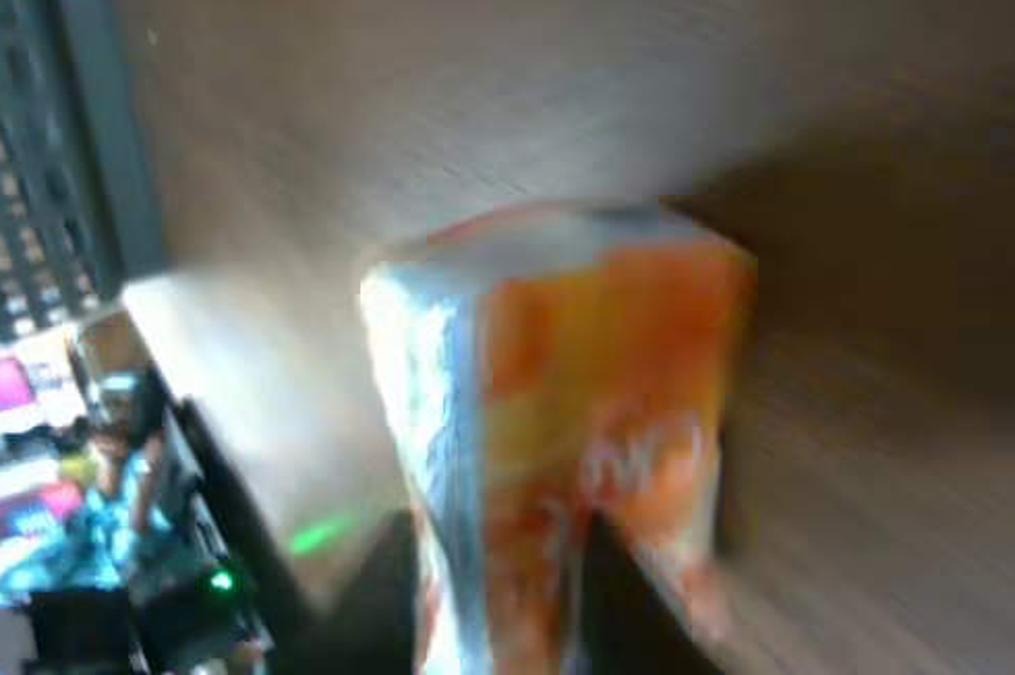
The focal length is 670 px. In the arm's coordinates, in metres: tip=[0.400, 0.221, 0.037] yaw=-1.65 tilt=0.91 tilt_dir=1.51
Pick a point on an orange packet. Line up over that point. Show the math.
Orange packet: at (578, 406)
Spot straight below the gripper: (693, 425)
Offset right in the picture ≈ 0.008 m (measured in the arm's xy plane; from this camera angle, the point appears left of the landing spot)
Offset up in the picture ≈ 0.025 m
Picture right, in the arm's axes = (cos(yaw), sin(yaw)) = (cos(-1.65), sin(-1.65)) = (-0.079, -0.997)
Picture up, in the arm's axes = (-sin(yaw), cos(yaw)) = (0.997, -0.079)
Move = offset right × picture right + offset up × picture up = 0.008 × (-0.079, -0.997) + 0.025 × (0.997, -0.079) = (0.024, -0.010) m
Target = tip + move = (0.400, 0.221) + (0.024, -0.010) = (0.424, 0.211) m
Length of the move = √(0.024² + (-0.010)²) = 0.026 m
Lined up already (within 0.02 m)? 0.026 ≥ 0.02, so no
